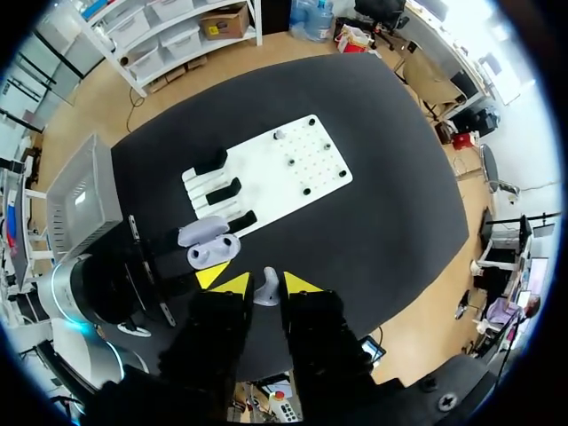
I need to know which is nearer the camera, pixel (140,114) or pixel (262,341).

Pixel (262,341), I think.

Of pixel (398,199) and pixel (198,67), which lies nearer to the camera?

Pixel (398,199) is nearer.

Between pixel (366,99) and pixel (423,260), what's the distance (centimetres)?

Looks like 41.9 cm.

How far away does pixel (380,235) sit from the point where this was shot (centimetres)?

Looks like 33.6 cm.

